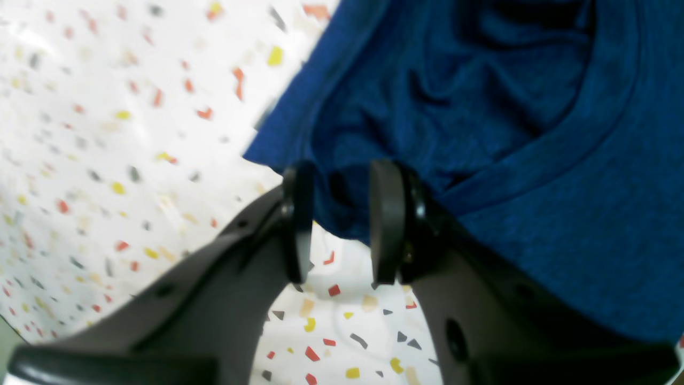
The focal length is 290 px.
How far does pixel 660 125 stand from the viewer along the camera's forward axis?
0.132 m

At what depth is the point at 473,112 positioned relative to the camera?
0.142 metres

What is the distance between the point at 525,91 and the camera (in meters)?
0.134

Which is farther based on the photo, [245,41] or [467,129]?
[245,41]

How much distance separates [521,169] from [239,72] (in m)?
0.170

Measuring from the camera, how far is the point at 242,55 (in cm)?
17.8

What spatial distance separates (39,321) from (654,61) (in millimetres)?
505

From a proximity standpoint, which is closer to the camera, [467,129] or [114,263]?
[467,129]

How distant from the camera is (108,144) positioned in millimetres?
211

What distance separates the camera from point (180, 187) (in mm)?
207

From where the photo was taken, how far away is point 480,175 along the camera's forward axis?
14.5 cm

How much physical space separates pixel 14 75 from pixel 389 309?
13.14 inches

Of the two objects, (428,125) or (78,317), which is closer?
(428,125)

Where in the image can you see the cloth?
(534, 107)

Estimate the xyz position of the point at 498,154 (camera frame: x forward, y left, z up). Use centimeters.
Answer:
(14.3, -7.5, 2.0)

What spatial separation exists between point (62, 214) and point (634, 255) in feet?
1.296

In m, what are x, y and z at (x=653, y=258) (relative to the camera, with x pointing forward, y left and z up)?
(0.147, -0.158, -0.032)

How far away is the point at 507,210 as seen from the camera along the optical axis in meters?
0.148
